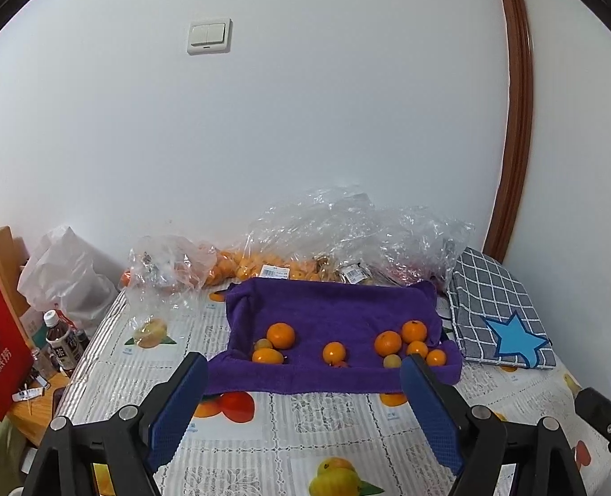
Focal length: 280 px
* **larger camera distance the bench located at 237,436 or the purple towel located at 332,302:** The purple towel
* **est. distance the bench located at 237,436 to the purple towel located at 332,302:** 298 millimetres
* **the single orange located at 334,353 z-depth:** 348 millimetres
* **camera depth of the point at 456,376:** 320 millimetres
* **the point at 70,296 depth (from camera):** 413 millimetres
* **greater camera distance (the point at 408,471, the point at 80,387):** The point at 80,387
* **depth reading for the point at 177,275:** 447 millimetres
